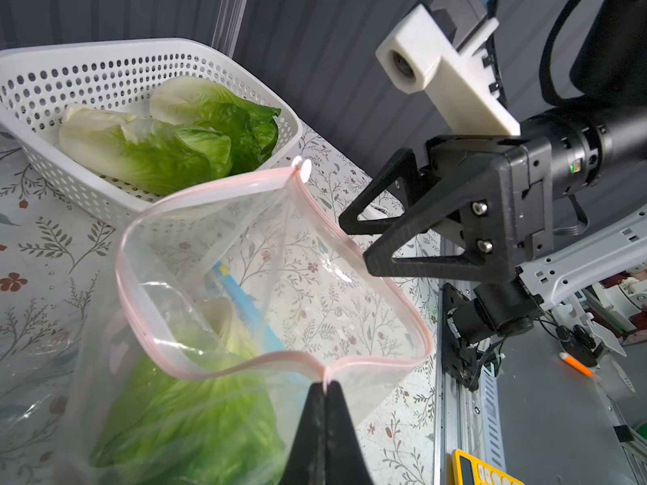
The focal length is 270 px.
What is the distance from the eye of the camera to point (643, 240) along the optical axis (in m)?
0.334

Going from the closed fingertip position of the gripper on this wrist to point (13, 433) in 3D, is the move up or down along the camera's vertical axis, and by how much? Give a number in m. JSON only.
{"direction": "down", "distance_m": 0.074}

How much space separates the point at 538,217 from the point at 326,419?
140mm

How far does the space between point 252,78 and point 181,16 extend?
0.249m

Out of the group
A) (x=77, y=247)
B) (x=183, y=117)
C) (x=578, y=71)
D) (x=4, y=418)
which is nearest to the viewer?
(x=578, y=71)

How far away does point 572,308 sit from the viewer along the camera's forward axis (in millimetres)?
741

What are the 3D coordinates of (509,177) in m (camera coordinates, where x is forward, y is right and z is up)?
(0.127, 0.087, 0.028)

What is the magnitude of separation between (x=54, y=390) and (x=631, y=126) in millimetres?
423

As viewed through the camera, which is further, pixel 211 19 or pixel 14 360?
pixel 211 19

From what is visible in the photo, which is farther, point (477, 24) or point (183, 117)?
point (183, 117)

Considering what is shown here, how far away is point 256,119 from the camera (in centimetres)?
37.5

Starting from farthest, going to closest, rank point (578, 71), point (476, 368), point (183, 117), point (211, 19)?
point (211, 19) > point (476, 368) > point (183, 117) > point (578, 71)

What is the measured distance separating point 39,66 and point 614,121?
19.15 inches

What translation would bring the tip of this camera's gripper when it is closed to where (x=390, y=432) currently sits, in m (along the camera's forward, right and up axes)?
(0.237, 0.081, -0.167)

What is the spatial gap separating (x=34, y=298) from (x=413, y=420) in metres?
0.424

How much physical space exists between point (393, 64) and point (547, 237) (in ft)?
0.395

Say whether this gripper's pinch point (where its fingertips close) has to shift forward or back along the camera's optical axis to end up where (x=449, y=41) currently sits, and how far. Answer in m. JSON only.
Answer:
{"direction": "forward", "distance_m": 0.038}

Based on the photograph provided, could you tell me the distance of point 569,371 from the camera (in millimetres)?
648

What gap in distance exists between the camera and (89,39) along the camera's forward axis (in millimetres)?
440

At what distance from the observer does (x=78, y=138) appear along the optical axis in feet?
0.889

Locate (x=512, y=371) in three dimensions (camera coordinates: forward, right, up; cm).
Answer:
(53.1, 36.8, -23.6)

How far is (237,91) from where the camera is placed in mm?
490

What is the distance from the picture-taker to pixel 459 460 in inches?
13.37

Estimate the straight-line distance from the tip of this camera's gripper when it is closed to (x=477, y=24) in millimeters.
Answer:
170

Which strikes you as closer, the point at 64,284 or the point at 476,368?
the point at 64,284

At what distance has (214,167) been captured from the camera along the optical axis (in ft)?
0.950

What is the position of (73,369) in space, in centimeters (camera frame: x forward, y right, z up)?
(22.0, -20.4, -9.6)
